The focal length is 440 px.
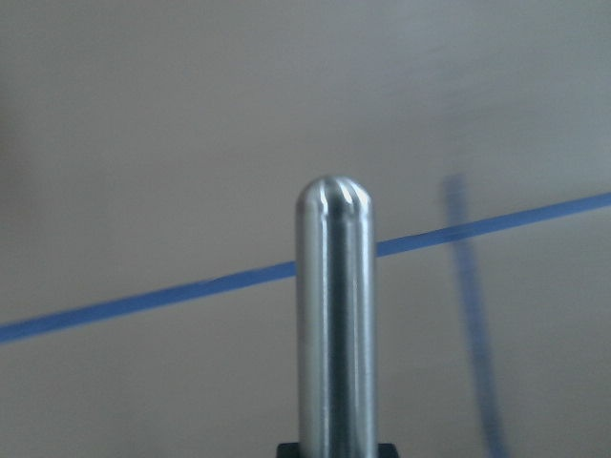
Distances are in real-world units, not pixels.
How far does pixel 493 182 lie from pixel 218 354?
0.258 meters

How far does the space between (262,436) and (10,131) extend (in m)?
0.265

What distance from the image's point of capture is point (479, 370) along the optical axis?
0.357m

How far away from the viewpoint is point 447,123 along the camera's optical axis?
357mm

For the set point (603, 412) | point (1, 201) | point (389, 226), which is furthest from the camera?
point (603, 412)

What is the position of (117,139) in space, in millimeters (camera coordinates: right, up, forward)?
(-129, 63, 303)

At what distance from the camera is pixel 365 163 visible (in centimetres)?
33.4

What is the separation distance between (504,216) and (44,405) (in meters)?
0.367

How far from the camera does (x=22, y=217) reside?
11.48 inches

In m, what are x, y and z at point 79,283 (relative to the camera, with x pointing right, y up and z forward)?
(-0.151, -0.035, 0.296)

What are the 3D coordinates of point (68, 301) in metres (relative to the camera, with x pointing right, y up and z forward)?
(-0.157, -0.047, 0.293)

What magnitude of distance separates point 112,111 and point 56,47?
55mm

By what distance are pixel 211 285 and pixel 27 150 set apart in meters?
0.151

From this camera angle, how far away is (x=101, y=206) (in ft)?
0.989

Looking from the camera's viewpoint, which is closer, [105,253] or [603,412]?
[105,253]

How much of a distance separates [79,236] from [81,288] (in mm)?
35

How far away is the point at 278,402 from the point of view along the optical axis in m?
0.312

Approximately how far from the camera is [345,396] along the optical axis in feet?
0.530

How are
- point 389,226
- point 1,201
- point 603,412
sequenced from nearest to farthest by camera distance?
point 1,201
point 389,226
point 603,412

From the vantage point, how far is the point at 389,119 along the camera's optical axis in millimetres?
342

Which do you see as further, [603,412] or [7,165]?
[603,412]

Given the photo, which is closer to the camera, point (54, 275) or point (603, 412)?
point (54, 275)

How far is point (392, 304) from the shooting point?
0.347 metres
